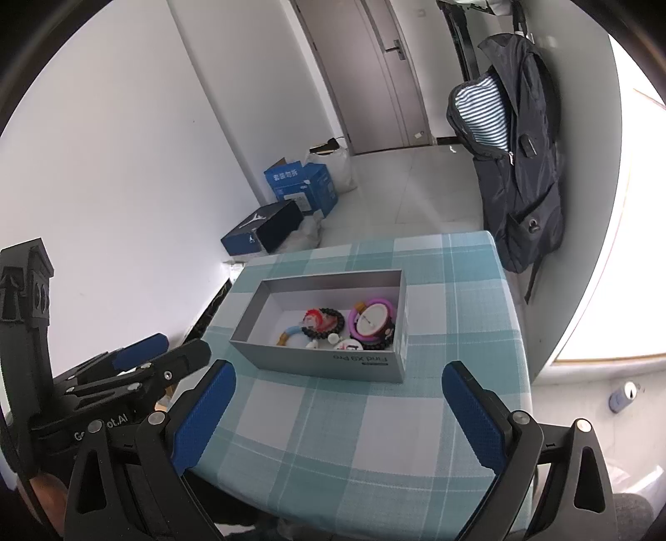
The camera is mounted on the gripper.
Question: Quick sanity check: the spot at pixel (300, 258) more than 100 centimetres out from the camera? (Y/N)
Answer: N.

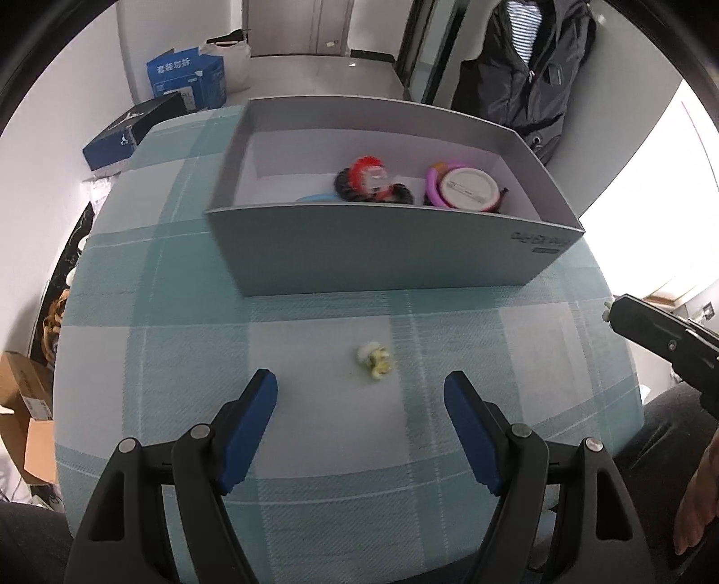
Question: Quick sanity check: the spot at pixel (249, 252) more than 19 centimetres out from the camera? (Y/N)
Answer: N.

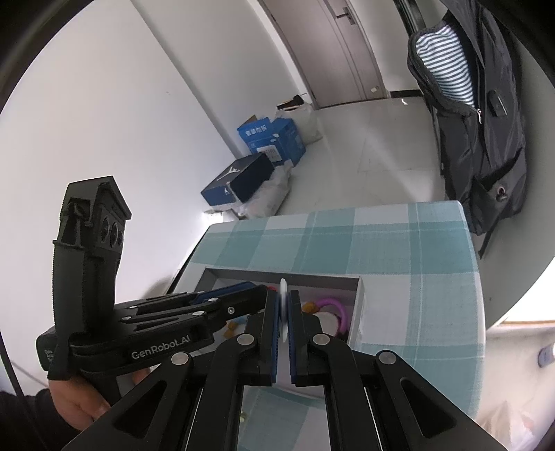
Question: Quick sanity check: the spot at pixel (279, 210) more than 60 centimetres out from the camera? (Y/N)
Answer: Y.

